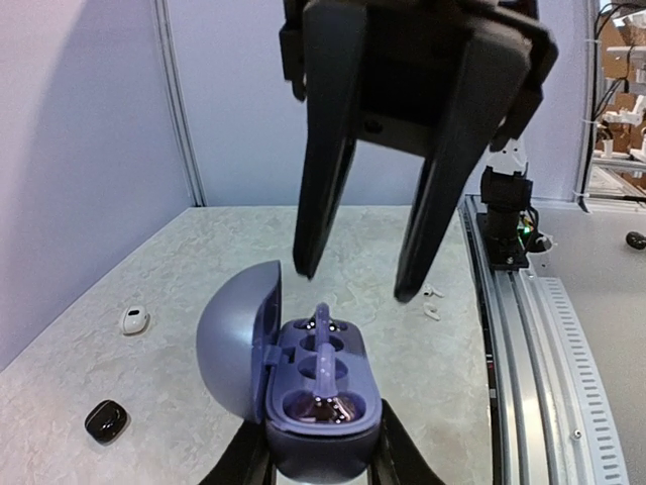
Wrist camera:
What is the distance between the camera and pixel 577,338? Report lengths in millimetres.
339

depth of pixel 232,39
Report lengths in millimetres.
729

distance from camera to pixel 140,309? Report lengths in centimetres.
48

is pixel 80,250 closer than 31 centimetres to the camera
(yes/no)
no

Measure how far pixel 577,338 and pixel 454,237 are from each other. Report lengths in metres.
0.30

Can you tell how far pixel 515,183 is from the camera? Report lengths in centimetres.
48

